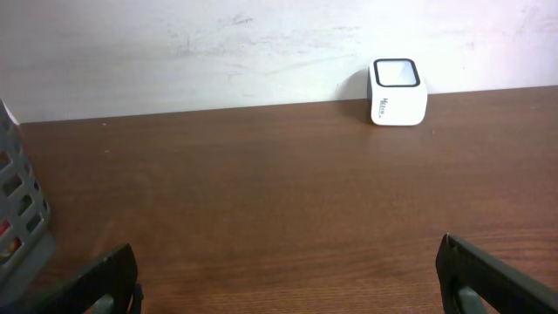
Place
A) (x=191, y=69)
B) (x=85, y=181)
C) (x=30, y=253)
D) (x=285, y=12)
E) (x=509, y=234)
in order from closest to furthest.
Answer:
(x=30, y=253), (x=509, y=234), (x=85, y=181), (x=285, y=12), (x=191, y=69)

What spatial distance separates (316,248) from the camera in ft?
0.965

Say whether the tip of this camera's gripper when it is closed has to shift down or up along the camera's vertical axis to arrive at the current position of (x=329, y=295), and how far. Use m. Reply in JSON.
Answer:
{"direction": "down", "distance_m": 0.089}

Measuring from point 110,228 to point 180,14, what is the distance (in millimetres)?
394

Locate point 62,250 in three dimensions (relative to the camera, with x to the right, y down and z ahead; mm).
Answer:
(-238, 101, 305)

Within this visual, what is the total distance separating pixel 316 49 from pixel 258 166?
0.933 ft

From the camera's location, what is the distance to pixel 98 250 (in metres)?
0.304

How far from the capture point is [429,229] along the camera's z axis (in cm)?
30.7

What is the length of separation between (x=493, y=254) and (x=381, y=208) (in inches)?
4.49

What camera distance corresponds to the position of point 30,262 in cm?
25.9

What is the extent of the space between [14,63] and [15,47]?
0.110 ft

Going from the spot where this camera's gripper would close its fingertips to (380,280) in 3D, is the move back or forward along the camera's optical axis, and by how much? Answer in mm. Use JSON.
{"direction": "forward", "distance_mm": 164}

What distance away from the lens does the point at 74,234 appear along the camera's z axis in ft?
1.068

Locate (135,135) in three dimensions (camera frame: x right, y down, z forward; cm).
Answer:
(-27.2, -4.2, 52.9)

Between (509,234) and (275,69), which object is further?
(275,69)

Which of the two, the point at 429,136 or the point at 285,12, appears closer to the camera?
the point at 429,136

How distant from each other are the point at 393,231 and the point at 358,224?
37 mm

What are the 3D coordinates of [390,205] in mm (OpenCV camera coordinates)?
(132, 57, 341)

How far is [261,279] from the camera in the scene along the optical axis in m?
0.267

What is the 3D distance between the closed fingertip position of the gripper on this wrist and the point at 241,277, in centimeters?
19.5

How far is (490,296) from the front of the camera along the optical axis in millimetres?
64

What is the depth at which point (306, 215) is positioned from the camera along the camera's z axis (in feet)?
1.100

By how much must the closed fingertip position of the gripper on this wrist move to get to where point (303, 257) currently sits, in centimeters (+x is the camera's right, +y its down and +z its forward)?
(2.5, 6.7, 19.0)

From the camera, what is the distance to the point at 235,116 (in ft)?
1.882

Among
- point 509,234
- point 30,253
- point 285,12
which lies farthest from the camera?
point 285,12

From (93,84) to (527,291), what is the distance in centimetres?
70.4

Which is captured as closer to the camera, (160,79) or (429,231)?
(429,231)
